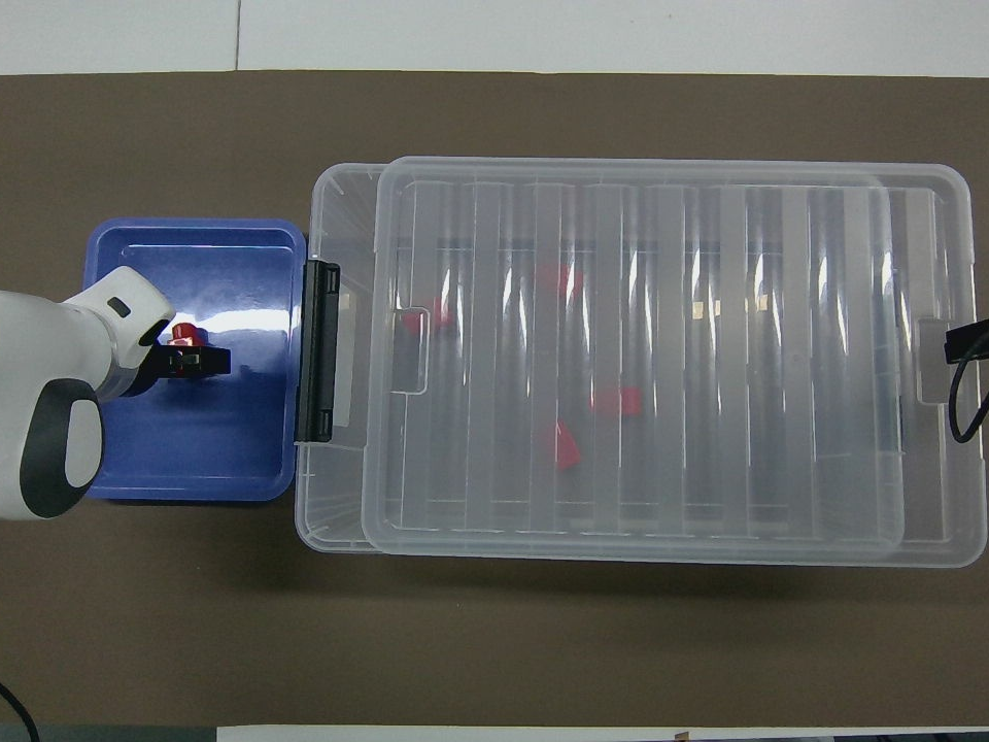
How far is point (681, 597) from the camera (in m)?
0.83
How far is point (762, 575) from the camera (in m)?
0.83
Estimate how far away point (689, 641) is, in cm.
81.8
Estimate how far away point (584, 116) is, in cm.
89.2
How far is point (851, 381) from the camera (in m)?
0.68
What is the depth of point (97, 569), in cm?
82.6
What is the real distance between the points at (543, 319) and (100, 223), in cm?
58.5
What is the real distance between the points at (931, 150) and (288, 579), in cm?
94.8
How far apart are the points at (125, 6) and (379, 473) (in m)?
0.73
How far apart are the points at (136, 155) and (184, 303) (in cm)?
20.6
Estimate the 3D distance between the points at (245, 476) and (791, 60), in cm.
85.6
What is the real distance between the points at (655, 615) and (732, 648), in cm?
9.6
